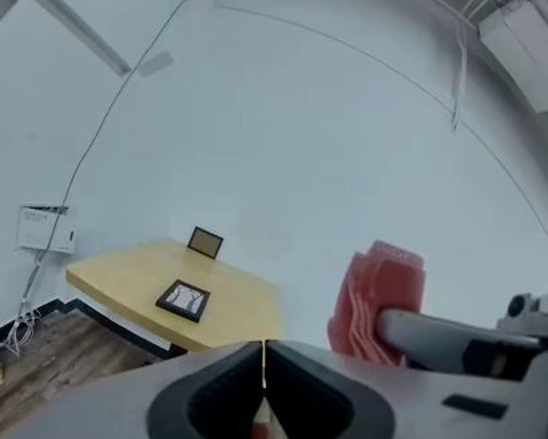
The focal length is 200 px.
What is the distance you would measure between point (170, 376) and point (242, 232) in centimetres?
88.5

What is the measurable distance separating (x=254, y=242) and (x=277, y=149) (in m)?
0.458

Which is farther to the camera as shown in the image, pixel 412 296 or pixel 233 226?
pixel 233 226

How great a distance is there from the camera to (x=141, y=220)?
0.893 meters

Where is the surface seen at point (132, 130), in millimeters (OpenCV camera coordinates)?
(-722, -481, 879)

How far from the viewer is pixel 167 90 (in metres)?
0.892

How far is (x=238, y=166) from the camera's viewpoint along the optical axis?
36.62 inches

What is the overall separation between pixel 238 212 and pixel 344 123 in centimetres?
68.8

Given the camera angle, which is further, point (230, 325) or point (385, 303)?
point (230, 325)

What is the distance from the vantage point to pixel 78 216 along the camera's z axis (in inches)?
33.55

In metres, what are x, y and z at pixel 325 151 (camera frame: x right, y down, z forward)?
(0.250, -0.329, 0.957)

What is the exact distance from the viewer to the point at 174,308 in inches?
15.82

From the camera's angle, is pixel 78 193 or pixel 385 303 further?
pixel 78 193

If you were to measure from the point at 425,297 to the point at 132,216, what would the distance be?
1.695 metres

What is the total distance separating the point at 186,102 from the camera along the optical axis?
0.903 meters

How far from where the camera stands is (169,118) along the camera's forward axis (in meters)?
0.897

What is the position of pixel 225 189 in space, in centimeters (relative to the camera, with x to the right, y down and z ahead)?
(-22.7, -14.3, 92.7)

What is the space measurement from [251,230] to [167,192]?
454 millimetres

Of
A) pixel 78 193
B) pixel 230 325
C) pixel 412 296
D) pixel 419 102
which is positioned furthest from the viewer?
pixel 419 102

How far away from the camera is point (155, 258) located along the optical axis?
626 mm

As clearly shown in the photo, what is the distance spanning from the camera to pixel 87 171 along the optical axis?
85.2 cm

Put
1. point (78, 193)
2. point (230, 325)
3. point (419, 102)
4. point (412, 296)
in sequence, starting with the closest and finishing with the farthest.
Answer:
1. point (412, 296)
2. point (230, 325)
3. point (78, 193)
4. point (419, 102)

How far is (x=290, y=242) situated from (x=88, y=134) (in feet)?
3.816
